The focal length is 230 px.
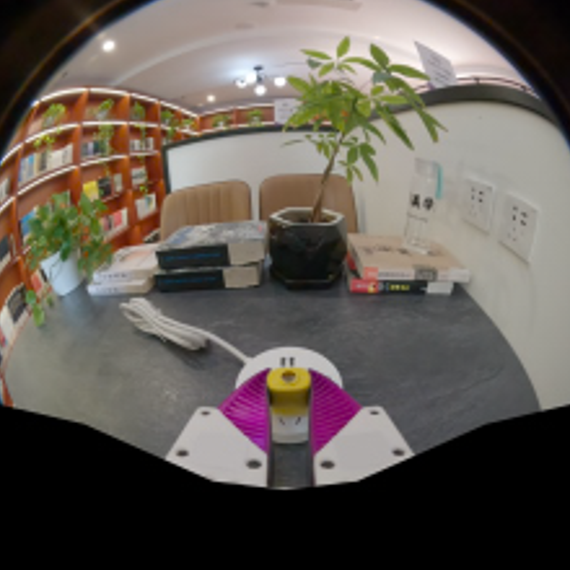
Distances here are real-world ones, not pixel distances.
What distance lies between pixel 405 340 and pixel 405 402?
9.9 centimetres

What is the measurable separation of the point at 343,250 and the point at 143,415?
375mm

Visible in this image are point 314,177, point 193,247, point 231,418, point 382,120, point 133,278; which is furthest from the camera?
point 314,177

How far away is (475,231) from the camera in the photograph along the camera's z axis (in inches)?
12.13

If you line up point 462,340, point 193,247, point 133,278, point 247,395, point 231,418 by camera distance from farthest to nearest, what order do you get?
point 133,278 > point 193,247 > point 462,340 > point 247,395 > point 231,418

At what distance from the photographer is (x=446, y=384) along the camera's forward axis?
0.642 ft

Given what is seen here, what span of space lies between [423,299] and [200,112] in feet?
16.709

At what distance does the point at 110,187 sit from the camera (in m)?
1.681

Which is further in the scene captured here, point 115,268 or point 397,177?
point 397,177

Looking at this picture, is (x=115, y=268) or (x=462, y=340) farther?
(x=115, y=268)

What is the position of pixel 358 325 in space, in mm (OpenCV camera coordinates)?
(104, 56, 304)

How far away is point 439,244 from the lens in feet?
1.445

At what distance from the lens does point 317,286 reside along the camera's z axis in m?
0.385

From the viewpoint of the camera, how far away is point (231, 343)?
287mm

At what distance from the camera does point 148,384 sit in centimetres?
22.1

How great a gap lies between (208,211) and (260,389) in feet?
2.865

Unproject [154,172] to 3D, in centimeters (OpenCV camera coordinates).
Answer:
(-189.2, -162.6, 256.5)

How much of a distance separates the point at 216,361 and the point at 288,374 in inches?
6.11

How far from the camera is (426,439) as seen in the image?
5.77 inches

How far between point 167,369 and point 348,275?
12.80 inches

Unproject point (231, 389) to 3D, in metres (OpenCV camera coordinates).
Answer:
(-0.058, 0.114, 0.224)

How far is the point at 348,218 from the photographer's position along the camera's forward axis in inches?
36.18

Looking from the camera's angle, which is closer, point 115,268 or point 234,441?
point 234,441
